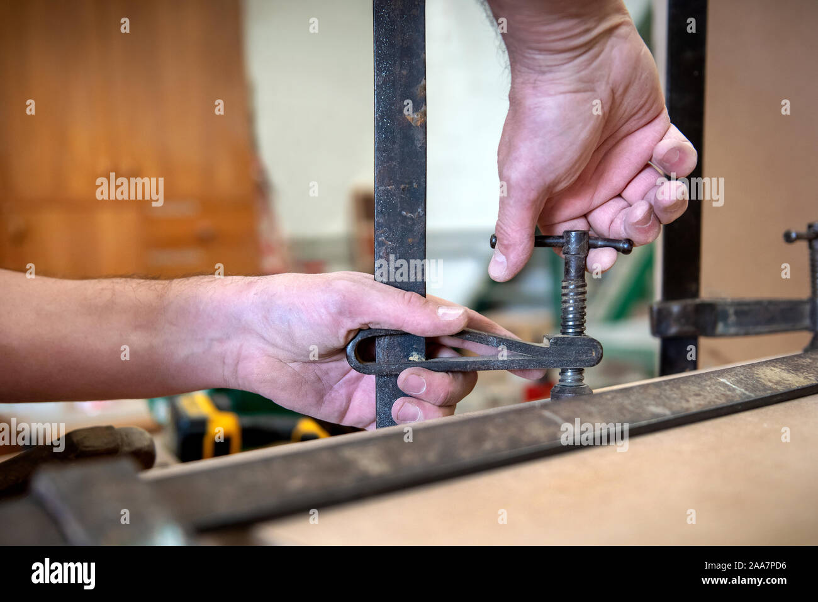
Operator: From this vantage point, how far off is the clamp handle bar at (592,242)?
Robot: 47.9 cm
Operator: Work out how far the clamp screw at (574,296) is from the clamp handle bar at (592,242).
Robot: 3.4 cm
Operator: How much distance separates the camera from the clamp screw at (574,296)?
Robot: 46.9 cm
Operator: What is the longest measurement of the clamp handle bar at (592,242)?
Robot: 8.1 cm
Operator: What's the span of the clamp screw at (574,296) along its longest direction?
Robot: 9.1 cm
